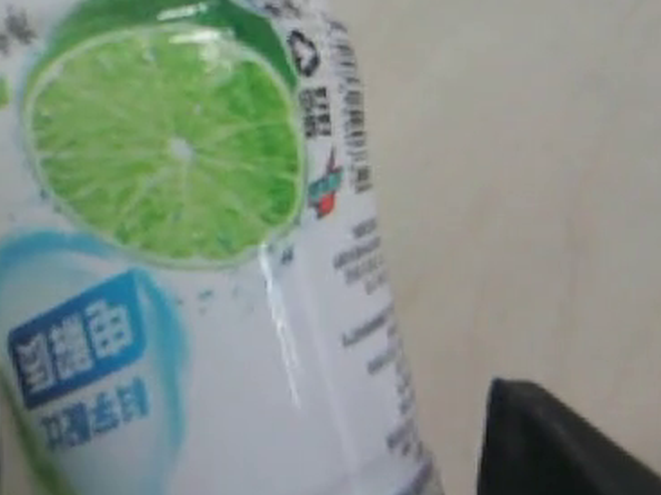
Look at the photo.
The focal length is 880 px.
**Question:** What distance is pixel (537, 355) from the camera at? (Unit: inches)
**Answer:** About 7.0 inches.

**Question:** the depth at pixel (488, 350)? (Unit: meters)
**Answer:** About 0.178 meters.

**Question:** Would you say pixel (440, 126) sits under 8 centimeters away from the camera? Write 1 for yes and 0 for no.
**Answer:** 0

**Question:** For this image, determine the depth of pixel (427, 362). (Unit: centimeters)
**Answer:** About 17.8 centimeters.

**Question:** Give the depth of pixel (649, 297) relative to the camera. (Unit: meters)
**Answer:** About 0.176 meters.

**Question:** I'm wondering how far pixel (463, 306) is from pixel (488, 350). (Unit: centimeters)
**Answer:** About 1.0 centimeters.

